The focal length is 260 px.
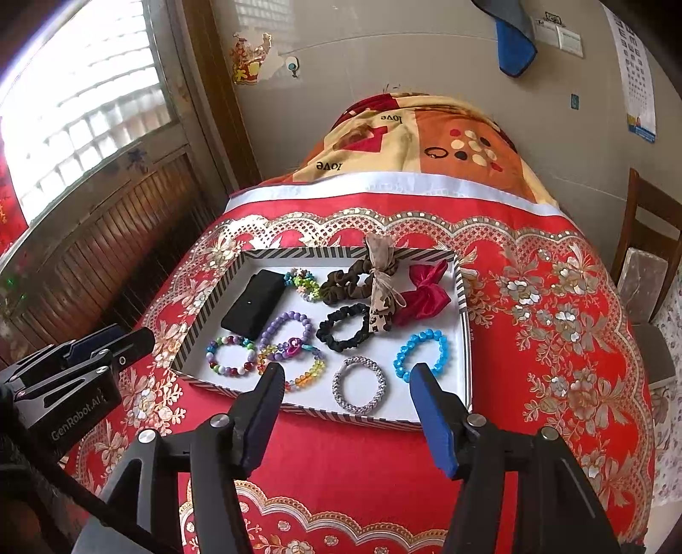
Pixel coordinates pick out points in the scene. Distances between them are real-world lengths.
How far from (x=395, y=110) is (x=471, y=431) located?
2.391ft

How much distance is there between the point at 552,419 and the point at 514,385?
63 millimetres

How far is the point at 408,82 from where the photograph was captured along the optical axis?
0.50 m

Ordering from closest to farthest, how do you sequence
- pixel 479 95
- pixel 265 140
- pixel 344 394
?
pixel 344 394 → pixel 479 95 → pixel 265 140

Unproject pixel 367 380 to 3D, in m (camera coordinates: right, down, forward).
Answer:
(0.026, 0.082, 0.265)

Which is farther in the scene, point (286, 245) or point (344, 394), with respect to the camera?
point (286, 245)

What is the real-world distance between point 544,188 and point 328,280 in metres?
0.52

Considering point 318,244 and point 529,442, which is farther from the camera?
point 318,244

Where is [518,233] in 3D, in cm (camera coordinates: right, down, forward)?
(28.8, -11.3, 35.2)

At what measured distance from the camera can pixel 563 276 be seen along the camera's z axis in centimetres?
30.0

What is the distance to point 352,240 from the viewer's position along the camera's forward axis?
1.352 ft

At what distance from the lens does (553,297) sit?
28.7 centimetres

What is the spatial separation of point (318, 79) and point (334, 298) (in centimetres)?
66.5

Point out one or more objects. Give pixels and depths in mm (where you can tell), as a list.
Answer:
- rainbow crystal bracelet (294, 365)
- black scrunchie (346, 327): 316 mm
- leopard bow (380, 294): 292 mm
- red floral tablecloth (554, 324): 261 mm

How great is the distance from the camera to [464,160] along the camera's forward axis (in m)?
0.42

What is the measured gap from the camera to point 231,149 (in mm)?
696

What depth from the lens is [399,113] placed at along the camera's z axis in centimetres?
54.0

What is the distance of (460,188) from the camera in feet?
1.29
